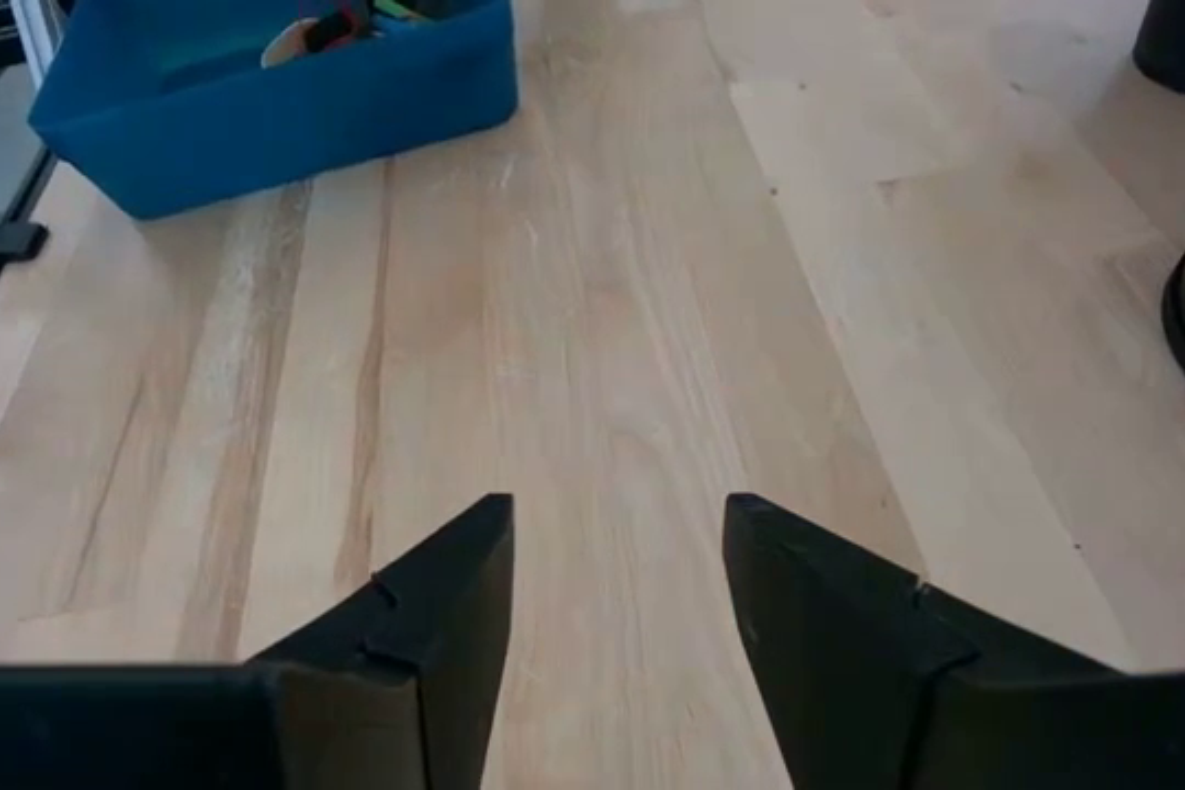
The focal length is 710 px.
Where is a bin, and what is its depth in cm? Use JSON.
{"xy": [284, 99], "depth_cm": 35.3}
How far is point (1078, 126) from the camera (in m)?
0.32
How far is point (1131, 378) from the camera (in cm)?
24.7
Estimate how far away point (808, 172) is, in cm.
33.3
